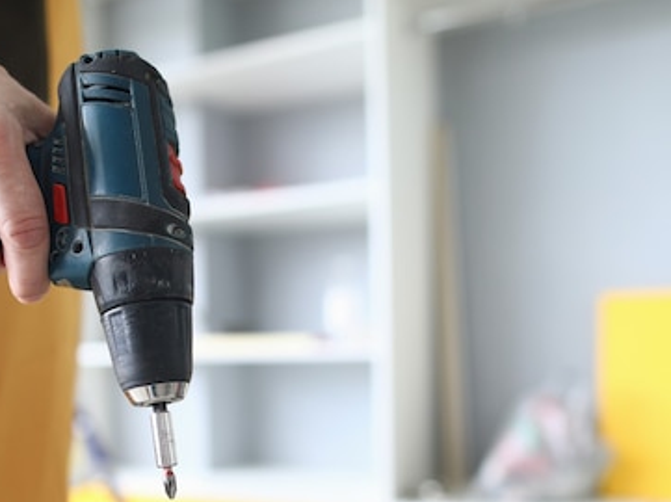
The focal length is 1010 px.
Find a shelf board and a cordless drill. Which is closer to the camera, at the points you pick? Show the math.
Shelf board: pixel (251, 350), depth ≈ 175.9 cm
Cordless drill: pixel (114, 225), depth ≈ 45.9 cm
Compare the depths: 45.9 < 175.9
Closer to the camera: cordless drill
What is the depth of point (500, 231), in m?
1.782
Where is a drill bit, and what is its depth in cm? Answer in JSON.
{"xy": [164, 447], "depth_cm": 46.2}
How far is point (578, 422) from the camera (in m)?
1.572
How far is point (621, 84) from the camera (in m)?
1.658
